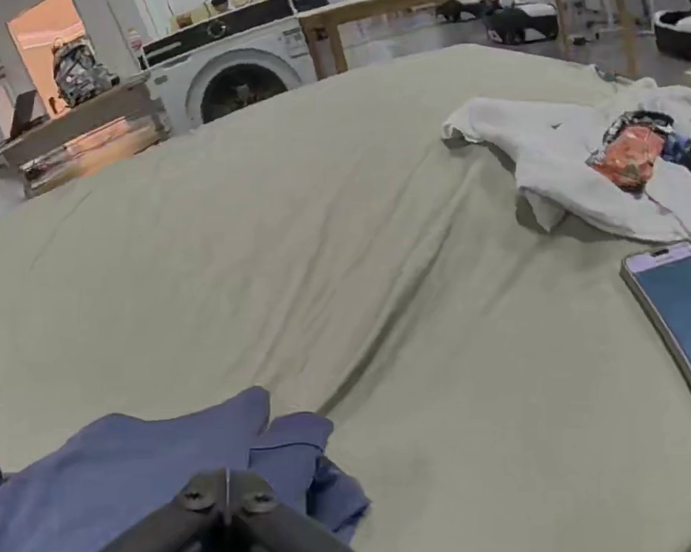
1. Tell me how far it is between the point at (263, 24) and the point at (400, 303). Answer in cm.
146.7 cm
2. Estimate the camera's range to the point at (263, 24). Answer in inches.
55.7 in
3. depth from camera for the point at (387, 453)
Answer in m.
0.233 m
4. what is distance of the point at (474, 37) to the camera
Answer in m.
4.892 m
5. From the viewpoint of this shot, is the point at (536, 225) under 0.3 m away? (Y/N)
N
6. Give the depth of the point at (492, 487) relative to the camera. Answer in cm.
20.3 cm
